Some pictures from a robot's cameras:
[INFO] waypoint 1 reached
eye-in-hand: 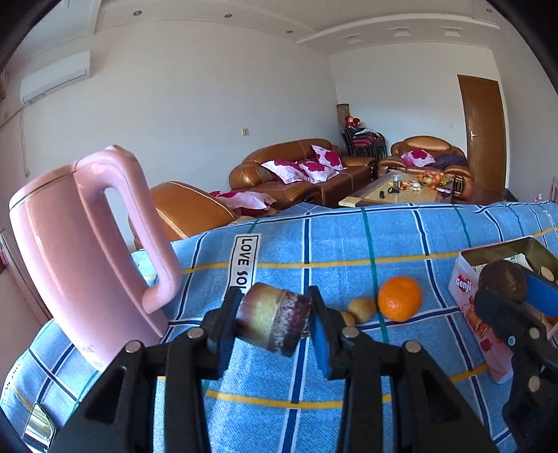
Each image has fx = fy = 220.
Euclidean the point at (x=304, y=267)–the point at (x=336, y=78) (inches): 190.6
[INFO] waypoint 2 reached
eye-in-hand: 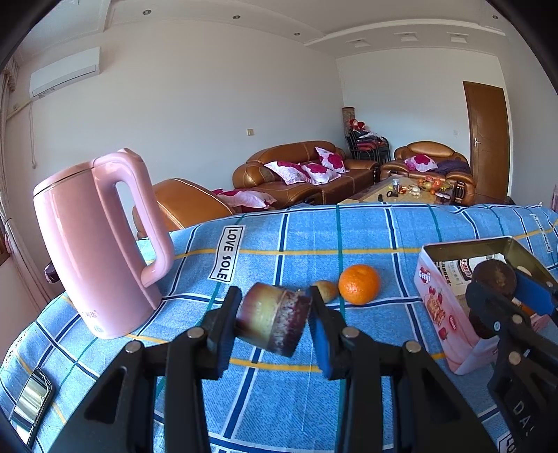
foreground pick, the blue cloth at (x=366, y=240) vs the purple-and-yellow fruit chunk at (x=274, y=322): purple-and-yellow fruit chunk
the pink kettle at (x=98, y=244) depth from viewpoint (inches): 7.2
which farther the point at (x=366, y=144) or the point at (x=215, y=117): point at (x=366, y=144)
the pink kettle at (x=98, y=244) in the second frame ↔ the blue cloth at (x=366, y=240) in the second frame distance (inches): 13.4
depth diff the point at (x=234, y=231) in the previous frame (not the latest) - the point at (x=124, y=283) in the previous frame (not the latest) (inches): 5.1
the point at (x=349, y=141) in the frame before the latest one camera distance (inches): 136.1
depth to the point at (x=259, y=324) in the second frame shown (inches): 3.4
